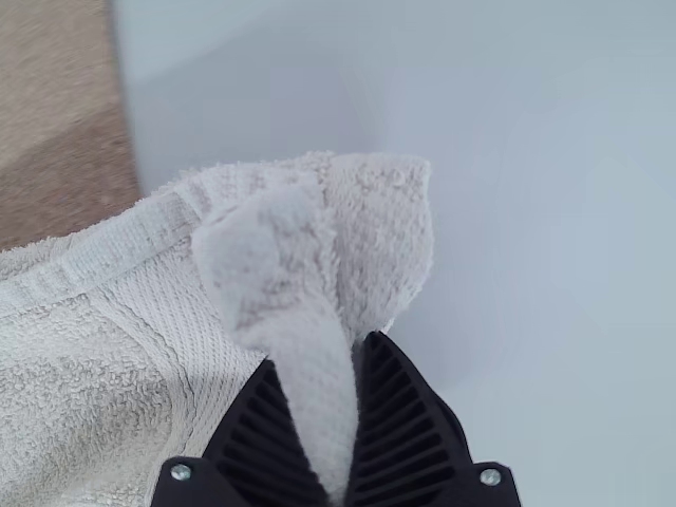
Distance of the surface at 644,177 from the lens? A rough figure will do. 131mm.
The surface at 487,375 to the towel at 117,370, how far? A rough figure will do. 90mm.
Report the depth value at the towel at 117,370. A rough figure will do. 126mm.
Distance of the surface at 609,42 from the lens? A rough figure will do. 130mm.
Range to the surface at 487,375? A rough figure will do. 138mm.
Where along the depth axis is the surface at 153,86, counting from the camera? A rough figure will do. 140mm.
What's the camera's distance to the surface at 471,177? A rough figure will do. 135mm.
